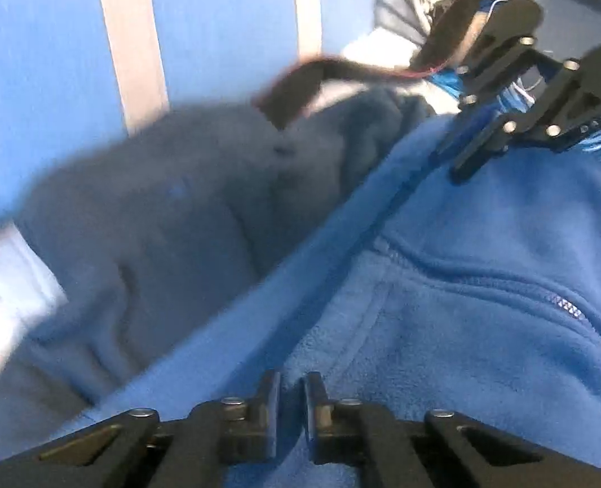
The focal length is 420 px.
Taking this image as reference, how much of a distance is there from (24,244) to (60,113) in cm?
11.0

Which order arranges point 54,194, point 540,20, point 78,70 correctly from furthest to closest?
point 78,70, point 54,194, point 540,20

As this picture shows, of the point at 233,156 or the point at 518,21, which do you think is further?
the point at 233,156

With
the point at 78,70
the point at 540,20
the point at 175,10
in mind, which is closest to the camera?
the point at 540,20

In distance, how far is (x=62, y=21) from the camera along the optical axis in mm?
264

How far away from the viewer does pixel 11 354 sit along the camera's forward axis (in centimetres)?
20.5

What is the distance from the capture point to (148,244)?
0.835ft

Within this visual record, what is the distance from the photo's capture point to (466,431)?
0.080 m

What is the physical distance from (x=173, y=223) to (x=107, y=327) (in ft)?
0.304

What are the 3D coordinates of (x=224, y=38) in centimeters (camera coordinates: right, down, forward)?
(-7.5, -21.1, 38.8)

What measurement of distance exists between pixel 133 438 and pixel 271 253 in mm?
207

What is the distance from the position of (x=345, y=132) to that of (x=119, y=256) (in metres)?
0.218

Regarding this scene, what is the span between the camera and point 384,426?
0.086m

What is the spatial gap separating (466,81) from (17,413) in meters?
0.333

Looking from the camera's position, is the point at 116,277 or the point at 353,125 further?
the point at 353,125

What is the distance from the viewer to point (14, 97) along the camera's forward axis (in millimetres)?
260

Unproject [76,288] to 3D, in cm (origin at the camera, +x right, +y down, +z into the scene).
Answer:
(-12.4, 2.2, 21.0)

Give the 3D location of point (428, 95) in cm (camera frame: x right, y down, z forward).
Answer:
(17.7, -20.9, 54.3)

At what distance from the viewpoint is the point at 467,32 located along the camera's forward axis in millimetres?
543

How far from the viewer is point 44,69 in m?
0.269

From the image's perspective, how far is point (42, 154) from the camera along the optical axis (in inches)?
11.67

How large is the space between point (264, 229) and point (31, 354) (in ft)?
0.576
